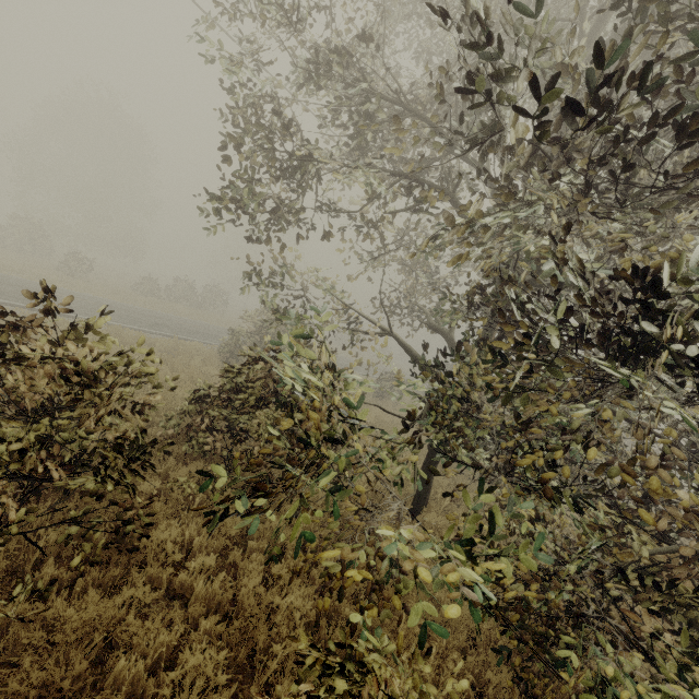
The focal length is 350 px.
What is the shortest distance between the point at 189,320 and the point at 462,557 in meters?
24.8

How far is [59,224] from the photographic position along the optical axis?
34281mm

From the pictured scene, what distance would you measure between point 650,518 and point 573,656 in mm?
1881

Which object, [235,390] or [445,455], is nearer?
[445,455]

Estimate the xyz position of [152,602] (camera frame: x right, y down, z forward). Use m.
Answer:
(-2.36, 3.03, 4.18)

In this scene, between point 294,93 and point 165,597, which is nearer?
point 165,597

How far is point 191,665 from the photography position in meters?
3.24

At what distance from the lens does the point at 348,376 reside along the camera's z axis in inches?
162

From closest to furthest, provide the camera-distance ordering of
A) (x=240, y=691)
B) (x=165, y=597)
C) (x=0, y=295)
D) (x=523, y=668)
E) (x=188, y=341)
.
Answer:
(x=240, y=691) → (x=523, y=668) → (x=165, y=597) → (x=0, y=295) → (x=188, y=341)

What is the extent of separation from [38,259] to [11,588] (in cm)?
3316

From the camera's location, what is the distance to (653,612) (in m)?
3.48

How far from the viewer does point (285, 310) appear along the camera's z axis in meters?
8.26

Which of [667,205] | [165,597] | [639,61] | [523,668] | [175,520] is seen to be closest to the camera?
[667,205]

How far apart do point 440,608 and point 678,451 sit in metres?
4.63

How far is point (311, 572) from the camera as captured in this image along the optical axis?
17.6 feet

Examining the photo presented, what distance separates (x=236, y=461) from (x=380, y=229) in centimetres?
546

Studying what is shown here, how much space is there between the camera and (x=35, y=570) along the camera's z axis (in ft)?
13.4

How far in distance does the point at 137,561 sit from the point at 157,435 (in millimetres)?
2645

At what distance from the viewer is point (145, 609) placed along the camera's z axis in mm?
3904

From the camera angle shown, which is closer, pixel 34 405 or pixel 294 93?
pixel 34 405

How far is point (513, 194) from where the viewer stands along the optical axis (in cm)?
346

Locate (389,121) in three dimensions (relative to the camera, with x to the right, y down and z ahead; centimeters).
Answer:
(74, -423, 649)
